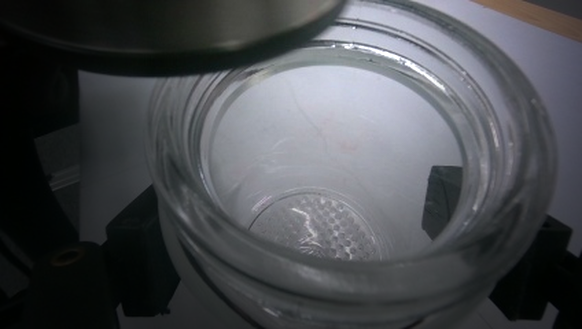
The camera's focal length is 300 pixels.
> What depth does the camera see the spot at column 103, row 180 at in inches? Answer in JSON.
{"result_in": 9.7}
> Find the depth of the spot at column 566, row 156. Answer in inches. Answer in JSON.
{"result_in": 8.8}
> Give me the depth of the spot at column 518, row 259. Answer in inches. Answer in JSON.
{"result_in": 2.6}
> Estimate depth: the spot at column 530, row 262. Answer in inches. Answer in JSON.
{"result_in": 2.6}
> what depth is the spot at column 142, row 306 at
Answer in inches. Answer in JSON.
{"result_in": 2.6}
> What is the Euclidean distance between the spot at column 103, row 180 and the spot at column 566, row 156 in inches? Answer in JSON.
{"result_in": 14.3}
